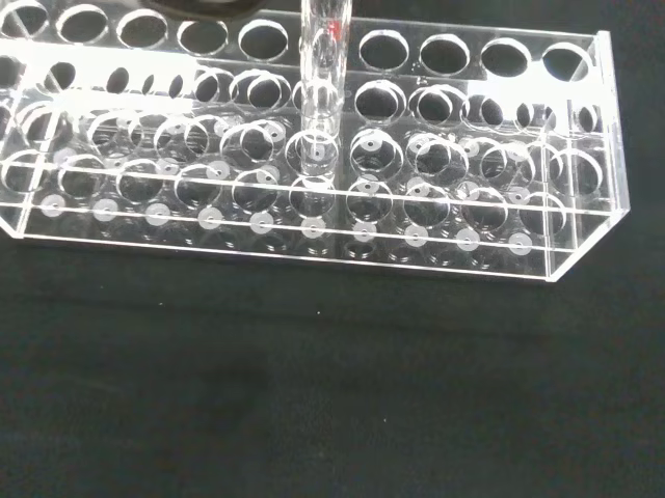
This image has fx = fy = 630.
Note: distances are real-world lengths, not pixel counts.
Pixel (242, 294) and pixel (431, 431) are 3.9in apart.
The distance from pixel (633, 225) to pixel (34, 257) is 10.9in.
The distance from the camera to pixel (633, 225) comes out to 12.0in.
